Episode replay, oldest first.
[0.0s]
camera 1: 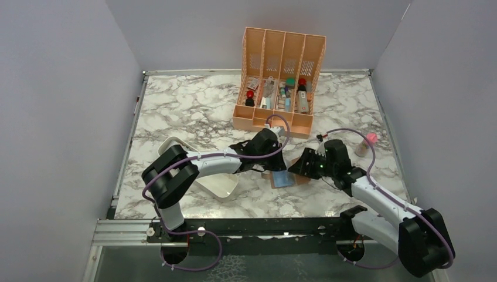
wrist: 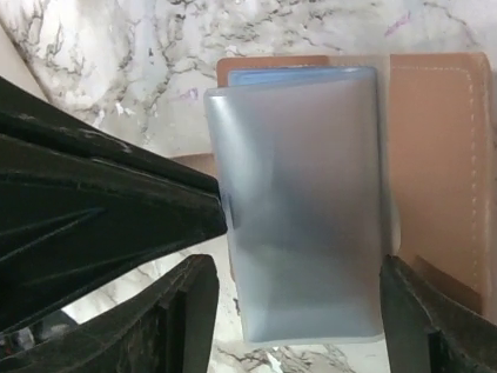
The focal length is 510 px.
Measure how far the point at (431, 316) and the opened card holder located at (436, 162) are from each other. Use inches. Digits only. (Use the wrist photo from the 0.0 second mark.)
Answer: 2.0
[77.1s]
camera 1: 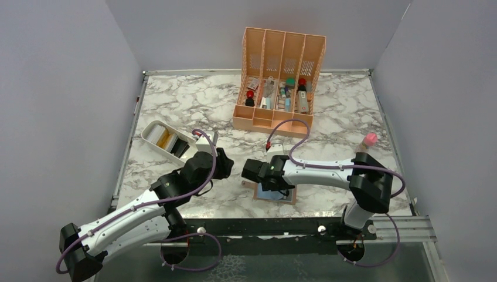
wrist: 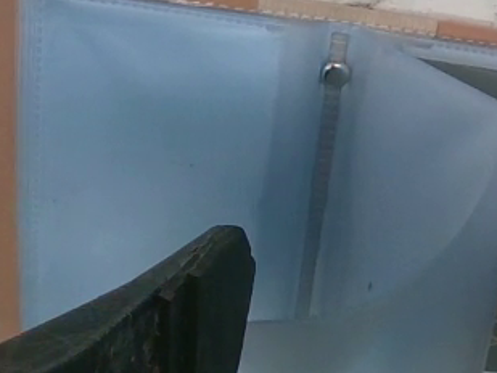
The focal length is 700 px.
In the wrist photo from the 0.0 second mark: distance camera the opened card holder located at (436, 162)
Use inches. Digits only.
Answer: 5.0
